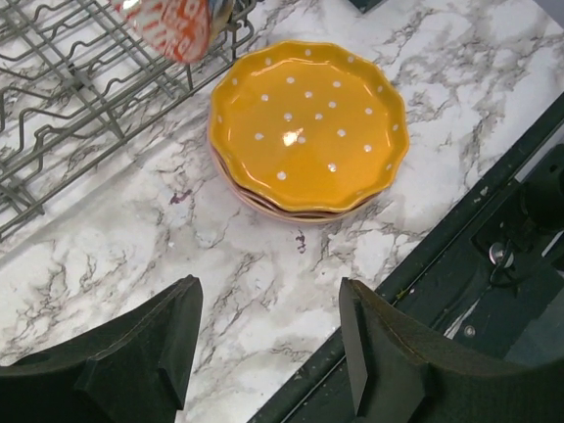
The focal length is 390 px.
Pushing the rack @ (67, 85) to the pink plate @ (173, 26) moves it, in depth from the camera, closer
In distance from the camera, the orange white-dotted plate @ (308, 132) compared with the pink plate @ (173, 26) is farther.
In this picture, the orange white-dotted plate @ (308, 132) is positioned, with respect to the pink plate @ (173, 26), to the right.
